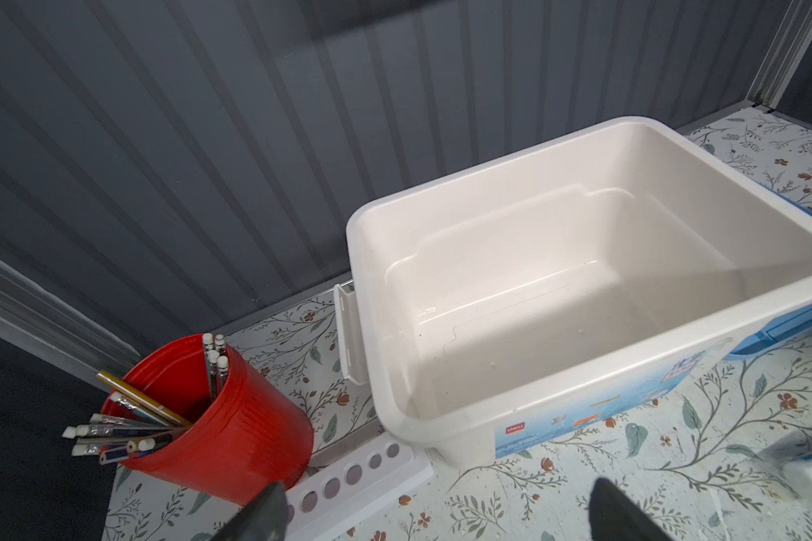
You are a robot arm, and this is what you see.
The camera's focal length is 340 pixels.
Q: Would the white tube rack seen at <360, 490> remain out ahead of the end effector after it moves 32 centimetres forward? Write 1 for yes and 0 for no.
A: 0
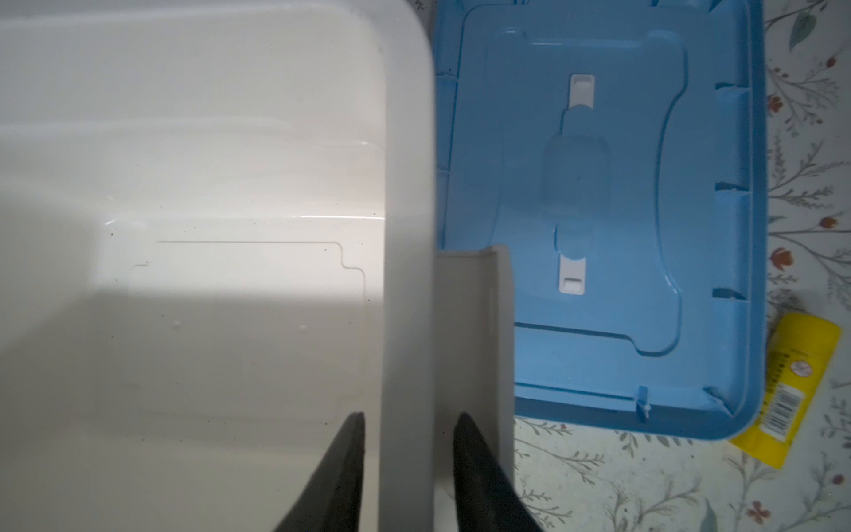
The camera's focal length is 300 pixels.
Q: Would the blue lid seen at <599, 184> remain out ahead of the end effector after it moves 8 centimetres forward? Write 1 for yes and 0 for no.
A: 1
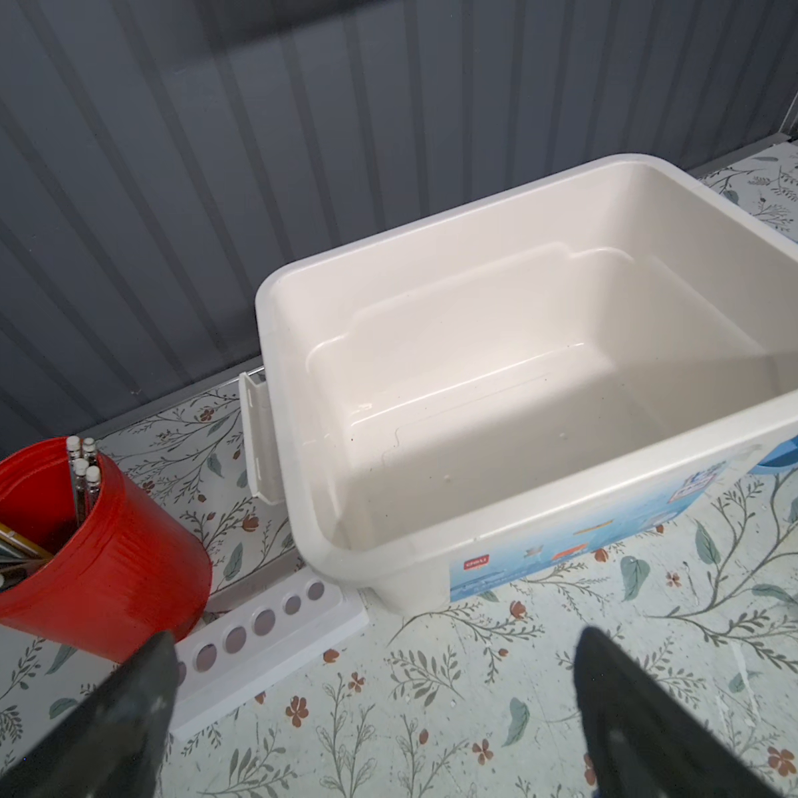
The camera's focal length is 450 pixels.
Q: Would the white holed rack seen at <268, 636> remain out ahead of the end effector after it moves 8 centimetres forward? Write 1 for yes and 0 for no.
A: 1
